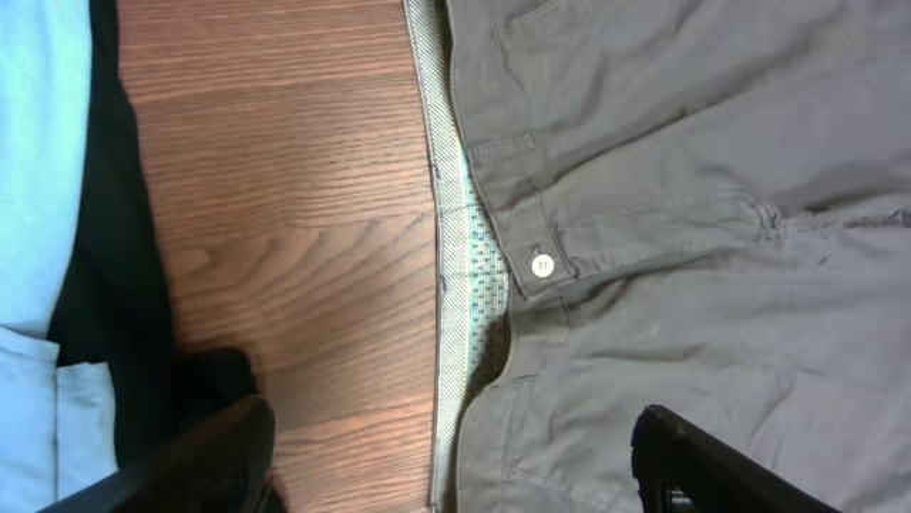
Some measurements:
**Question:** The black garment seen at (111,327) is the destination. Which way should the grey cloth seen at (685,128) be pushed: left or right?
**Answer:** left

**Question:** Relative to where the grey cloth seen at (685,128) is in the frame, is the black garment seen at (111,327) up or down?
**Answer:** down

